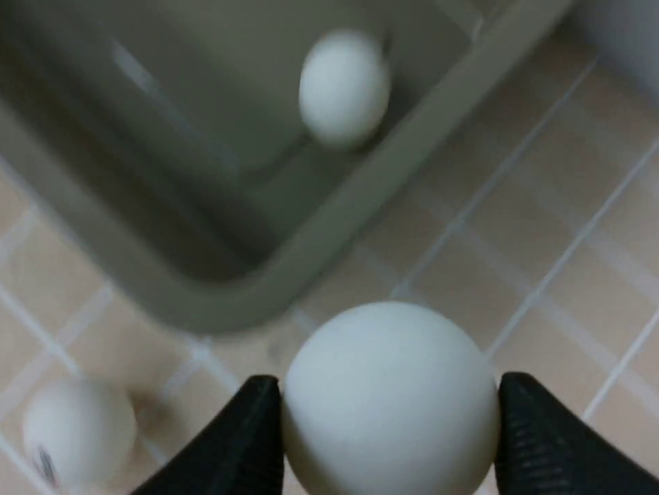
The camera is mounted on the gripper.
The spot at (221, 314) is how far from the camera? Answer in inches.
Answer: 7.1 in
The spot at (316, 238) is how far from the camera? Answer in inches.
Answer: 7.3 in
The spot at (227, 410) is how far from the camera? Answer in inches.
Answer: 4.0 in
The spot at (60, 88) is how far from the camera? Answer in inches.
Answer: 11.3 in
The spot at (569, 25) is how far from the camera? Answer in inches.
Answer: 11.9 in
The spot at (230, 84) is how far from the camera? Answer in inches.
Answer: 11.5 in
